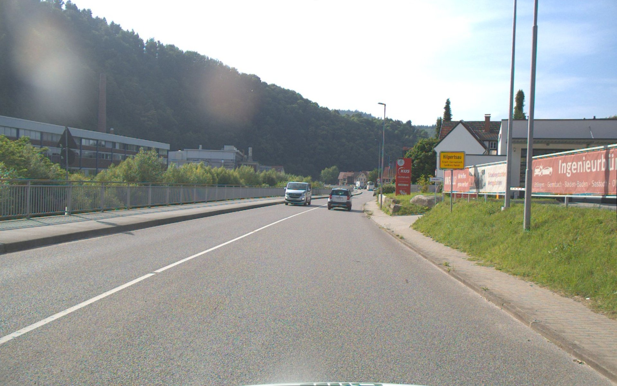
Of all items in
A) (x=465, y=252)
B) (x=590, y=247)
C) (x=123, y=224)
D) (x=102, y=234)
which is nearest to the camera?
(x=590, y=247)

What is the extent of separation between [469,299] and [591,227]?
368 cm

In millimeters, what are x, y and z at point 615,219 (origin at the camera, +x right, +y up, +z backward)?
(5279, -499, -9074)

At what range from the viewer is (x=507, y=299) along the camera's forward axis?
23.0 feet

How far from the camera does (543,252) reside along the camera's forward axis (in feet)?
31.5

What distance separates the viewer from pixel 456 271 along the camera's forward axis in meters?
9.65

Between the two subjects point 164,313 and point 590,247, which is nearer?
point 164,313

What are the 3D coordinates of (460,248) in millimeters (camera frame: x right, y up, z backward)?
(3719, -1416, -13134)

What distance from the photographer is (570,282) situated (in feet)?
25.7

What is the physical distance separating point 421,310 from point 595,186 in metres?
6.46

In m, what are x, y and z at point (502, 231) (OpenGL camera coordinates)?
(4.51, -0.95, -12.36)

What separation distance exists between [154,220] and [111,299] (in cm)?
1298

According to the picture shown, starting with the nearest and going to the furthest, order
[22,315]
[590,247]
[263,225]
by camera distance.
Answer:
[22,315] → [590,247] → [263,225]

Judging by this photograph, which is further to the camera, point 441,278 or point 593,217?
point 593,217

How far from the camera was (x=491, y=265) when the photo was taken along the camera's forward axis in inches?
406

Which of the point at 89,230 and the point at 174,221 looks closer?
the point at 89,230

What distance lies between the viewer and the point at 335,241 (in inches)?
577

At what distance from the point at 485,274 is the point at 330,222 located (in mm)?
13846

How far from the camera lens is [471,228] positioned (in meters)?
14.4

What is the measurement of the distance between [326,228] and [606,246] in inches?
465

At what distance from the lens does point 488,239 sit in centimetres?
1254

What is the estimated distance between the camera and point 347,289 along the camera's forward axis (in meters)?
7.71

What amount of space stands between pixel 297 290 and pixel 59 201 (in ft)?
45.7
